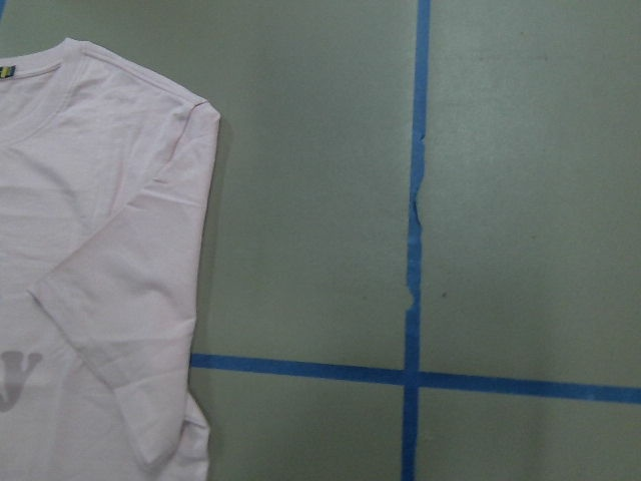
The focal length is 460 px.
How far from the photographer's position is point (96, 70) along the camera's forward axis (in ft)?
1.348

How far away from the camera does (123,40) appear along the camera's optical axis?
0.416m

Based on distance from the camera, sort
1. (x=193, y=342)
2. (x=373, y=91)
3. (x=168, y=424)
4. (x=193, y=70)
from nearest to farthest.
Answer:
(x=168, y=424) < (x=193, y=342) < (x=373, y=91) < (x=193, y=70)

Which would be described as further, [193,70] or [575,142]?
[193,70]

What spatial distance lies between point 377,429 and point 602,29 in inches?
13.37

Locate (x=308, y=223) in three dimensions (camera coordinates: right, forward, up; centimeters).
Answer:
(-1.0, 34.8, 1.1)

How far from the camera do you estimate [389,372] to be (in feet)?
1.029

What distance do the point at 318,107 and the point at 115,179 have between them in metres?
0.177

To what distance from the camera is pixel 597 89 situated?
1.119 ft

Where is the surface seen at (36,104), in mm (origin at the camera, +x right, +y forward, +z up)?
(-255, 412, 120)

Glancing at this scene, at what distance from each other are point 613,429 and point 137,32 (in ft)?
1.572

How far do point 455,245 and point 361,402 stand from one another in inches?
4.99

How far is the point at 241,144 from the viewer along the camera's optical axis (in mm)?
373

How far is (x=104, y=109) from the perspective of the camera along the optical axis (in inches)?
15.75

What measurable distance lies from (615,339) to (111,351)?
350mm

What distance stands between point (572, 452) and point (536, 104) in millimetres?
240

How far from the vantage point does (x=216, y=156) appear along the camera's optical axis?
0.373 meters

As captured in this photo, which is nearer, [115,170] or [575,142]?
[575,142]

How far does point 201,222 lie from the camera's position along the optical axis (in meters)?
0.360

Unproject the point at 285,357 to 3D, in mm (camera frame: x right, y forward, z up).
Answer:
(-25, 326, -83)

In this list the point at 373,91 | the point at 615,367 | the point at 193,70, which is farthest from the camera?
the point at 193,70

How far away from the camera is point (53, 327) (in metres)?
0.356

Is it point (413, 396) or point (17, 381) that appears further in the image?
point (17, 381)
